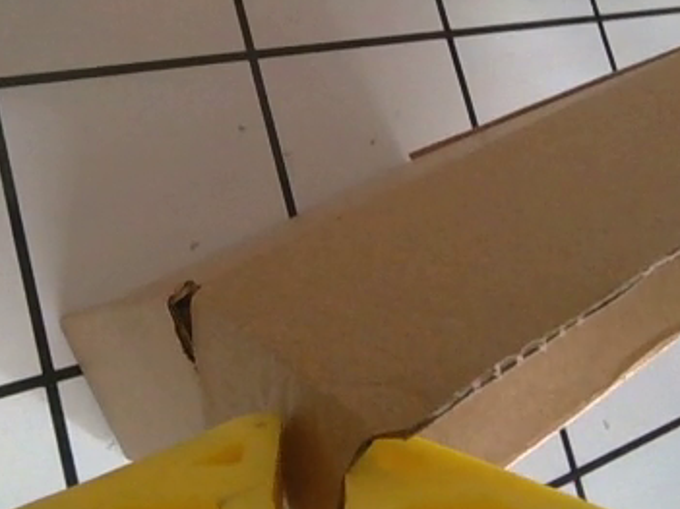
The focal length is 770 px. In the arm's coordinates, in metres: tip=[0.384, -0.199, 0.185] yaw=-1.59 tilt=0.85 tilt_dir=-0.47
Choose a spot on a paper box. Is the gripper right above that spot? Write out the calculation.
Paper box: pixel (551, 219)
Where the gripper would land: (57, 416)
Error right in the picture ≈ 0.040 m
Error up in the picture ≈ 0.033 m
Picture right, in the arm's axes = (cos(yaw), sin(yaw)) = (cos(-1.59), sin(-1.59)) = (-0.019, -1.000)
Picture up, in the arm's axes = (-sin(yaw), cos(yaw)) = (1.000, -0.019)
Move = error right * picture right + error up * picture up = 0.040 * (-0.019, -1.000) + 0.033 * (1.000, -0.019) = (0.032, -0.041) m
Goal = tip + move = (0.384, -0.199) + (0.032, -0.041) = (0.416, -0.240) m
Length of the move = sqrt(0.032^2 + (-0.041)^2) = 0.052 m
Lined up (within 0.02 m)? 0.052 >= 0.02, so no
